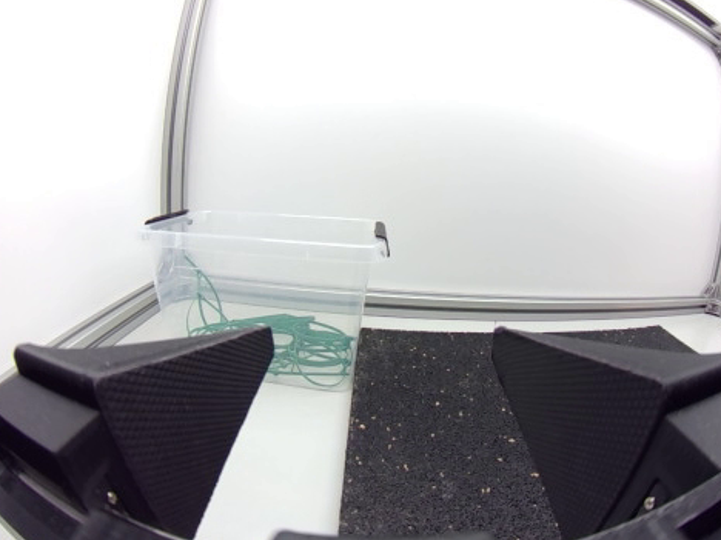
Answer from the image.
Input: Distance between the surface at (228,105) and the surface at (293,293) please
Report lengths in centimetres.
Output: 43.4 cm
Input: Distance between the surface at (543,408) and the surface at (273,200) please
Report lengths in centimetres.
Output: 60.4 cm
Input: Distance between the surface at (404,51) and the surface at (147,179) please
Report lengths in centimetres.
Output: 51.1 cm
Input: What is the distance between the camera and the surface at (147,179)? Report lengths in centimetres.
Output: 52.2 cm
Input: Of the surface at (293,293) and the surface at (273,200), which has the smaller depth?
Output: the surface at (293,293)
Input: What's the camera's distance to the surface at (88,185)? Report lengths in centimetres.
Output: 37.4 cm
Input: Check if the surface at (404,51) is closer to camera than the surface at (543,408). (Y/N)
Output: N
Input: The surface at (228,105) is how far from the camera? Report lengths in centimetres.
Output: 56.7 cm
